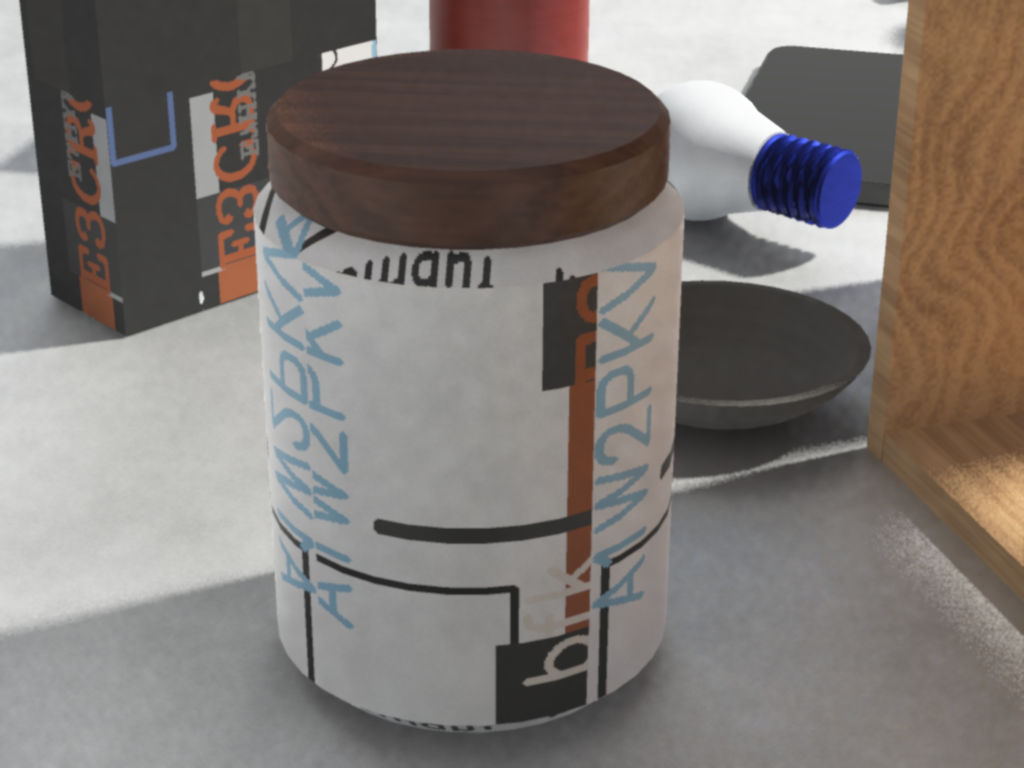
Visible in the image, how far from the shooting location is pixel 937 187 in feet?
1.54

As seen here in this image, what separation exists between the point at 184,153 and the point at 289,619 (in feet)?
0.65

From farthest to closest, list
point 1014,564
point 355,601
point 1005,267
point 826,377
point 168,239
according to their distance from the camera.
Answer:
point 168,239 > point 826,377 > point 1005,267 > point 1014,564 > point 355,601

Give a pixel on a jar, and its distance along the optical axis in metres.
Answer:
(470, 381), 0.354 metres

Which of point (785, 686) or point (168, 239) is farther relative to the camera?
point (168, 239)

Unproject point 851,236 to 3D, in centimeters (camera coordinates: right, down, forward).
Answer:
(11.0, -4.8, 63.6)

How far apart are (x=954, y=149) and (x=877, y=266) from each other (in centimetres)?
14.9

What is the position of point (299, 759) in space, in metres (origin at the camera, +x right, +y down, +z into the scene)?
(-0.042, 0.074, 0.388)

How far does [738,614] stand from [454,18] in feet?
1.12

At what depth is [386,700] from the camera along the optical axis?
0.39m

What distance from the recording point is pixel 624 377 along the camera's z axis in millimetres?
367

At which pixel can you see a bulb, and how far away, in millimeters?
[752,161], 614 millimeters

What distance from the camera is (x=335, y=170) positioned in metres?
0.35

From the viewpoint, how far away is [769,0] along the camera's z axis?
891 millimetres

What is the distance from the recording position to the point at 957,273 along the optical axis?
48.2cm

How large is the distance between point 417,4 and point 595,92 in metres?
0.52

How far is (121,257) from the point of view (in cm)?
55.4

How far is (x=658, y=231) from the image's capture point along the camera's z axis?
36.6 cm

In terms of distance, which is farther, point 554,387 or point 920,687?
point 920,687
